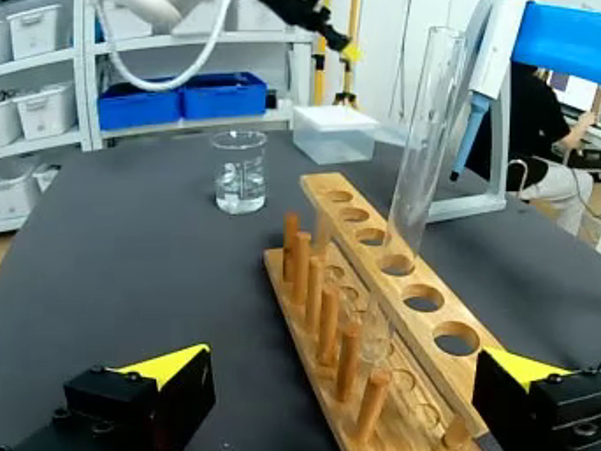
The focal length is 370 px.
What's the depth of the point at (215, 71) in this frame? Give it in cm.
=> Roughly 215.3 centimetres from the viewpoint.
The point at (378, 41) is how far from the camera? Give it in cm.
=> About 232.2 centimetres from the camera.
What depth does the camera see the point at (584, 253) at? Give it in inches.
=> The depth is 13.9 inches.
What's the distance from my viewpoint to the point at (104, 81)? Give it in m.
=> Depth: 1.835 metres.
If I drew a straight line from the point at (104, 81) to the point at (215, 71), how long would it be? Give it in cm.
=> ~70.4 centimetres
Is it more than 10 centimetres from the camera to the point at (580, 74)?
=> Yes.
